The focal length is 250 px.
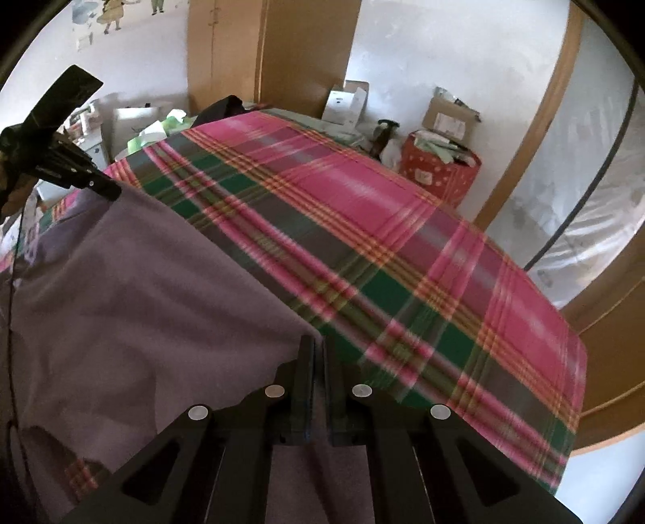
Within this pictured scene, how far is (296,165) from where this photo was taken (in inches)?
12.00

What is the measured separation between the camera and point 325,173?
30.2cm

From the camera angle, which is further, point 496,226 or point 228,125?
point 496,226

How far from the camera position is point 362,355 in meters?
0.172

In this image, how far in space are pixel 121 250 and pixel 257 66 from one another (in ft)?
3.165

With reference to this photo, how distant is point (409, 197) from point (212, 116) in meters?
0.554

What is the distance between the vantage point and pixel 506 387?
165 millimetres

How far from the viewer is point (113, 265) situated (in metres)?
0.164

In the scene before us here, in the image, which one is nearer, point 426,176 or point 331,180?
point 331,180

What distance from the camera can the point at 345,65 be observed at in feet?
3.186

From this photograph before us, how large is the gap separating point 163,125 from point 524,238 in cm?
174.1

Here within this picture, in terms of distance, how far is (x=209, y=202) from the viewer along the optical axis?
0.242 m

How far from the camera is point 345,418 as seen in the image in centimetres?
6.7

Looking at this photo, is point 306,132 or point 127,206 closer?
point 127,206

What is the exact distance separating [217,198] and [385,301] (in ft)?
0.668

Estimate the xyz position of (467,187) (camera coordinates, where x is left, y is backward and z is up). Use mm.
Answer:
(-601, -857, 367)

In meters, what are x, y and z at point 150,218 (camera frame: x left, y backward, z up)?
(0.161, -0.190, 0.055)
